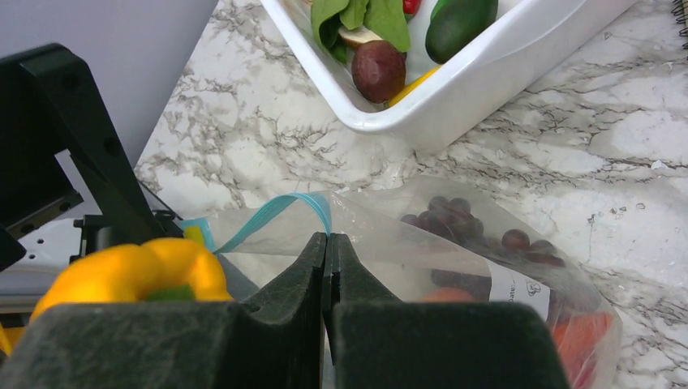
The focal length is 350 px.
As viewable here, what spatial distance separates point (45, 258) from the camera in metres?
0.40

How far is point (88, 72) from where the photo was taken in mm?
157

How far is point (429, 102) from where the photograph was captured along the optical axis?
9.71 inches

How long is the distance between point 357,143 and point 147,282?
0.33m

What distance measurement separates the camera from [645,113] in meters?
0.30

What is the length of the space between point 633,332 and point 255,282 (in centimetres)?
39.9

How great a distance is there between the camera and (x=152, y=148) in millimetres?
668

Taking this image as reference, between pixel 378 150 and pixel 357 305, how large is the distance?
1.301ft

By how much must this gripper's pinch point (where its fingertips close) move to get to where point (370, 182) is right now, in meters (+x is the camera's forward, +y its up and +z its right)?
(0.271, 0.035, 0.035)

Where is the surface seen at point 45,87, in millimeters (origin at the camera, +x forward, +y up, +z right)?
(145, 46, -126)

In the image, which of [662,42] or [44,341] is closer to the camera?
[44,341]

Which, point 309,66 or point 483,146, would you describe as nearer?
point 309,66

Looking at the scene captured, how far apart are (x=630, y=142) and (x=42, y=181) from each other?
426mm

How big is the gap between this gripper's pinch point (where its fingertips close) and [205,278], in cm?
6.0

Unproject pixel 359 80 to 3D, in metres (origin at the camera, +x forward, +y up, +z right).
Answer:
(0.353, 0.117, 0.012)

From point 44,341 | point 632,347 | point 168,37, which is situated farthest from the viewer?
point 168,37

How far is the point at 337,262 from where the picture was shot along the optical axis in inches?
4.21

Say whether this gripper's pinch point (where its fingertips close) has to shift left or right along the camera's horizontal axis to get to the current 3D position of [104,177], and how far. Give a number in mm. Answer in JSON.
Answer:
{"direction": "left", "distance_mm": 111}

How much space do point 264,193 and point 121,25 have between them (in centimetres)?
42.3

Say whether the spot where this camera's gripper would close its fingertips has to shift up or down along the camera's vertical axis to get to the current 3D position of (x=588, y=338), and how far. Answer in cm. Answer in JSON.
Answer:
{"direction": "down", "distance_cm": 7.8}

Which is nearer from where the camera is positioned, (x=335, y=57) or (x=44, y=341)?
(x=44, y=341)

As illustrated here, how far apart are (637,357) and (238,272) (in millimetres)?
436

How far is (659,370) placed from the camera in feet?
0.86

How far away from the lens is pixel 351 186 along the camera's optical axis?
1.412 ft

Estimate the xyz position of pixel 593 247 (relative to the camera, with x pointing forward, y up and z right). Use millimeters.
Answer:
(298, -43, 211)

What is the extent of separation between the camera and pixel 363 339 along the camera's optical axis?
3.2 centimetres

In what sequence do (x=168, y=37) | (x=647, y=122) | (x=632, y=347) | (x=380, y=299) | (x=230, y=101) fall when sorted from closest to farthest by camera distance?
(x=380, y=299) < (x=632, y=347) < (x=647, y=122) < (x=230, y=101) < (x=168, y=37)
